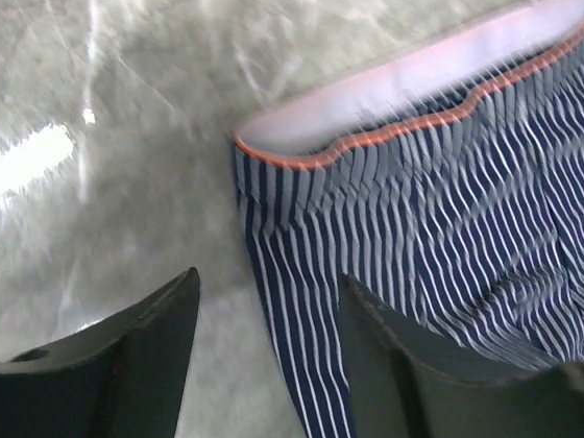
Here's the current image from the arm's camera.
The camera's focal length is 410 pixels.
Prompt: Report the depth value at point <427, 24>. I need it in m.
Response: 0.202m or so.

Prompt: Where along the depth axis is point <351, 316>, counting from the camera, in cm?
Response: I'd say 12.2cm.

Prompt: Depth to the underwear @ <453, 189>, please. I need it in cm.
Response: Maybe 22.7cm.

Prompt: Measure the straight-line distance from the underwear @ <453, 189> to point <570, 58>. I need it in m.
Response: Looks like 0.110m.

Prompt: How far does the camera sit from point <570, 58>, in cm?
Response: Roughly 24.5cm from the viewpoint.

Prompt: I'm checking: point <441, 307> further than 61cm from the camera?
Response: No.

